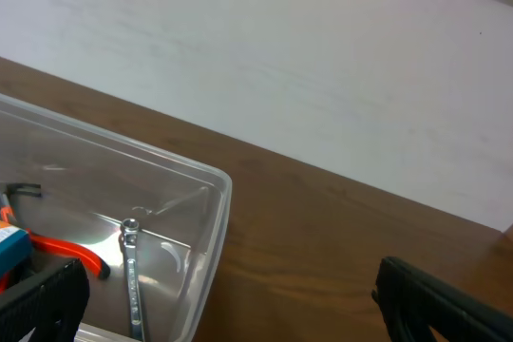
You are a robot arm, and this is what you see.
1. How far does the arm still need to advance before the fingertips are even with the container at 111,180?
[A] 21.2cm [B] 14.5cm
[A] 21.2cm
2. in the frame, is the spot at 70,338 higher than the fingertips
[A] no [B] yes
[A] no
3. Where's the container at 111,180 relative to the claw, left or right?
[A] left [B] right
[A] left
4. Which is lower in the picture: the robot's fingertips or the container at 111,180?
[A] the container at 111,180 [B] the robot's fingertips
[B] the robot's fingertips
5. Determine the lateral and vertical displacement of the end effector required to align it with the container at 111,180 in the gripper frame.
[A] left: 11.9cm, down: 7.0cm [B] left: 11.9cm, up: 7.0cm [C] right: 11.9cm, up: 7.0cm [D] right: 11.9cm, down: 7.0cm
[A] left: 11.9cm, down: 7.0cm
